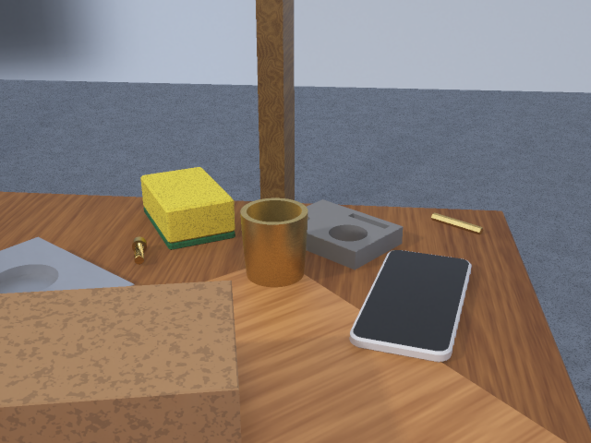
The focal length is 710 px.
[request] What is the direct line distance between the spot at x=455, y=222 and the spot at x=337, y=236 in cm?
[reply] 11 centimeters
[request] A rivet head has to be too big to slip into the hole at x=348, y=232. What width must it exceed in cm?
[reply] 3 centimeters
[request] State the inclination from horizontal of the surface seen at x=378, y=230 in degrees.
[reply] 6 deg
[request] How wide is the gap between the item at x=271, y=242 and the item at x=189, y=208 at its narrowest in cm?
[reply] 5 centimeters
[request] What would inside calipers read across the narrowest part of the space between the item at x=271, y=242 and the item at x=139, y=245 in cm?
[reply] 9 centimeters
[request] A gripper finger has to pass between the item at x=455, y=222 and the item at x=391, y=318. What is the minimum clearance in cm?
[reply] 7 centimeters
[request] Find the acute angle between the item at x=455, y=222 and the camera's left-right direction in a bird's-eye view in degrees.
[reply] 42 deg
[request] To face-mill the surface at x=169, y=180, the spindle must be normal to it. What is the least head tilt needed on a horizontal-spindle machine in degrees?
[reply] 90 deg
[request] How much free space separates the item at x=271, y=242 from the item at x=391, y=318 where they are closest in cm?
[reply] 6 centimeters
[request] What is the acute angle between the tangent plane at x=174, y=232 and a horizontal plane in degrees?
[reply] 90 deg
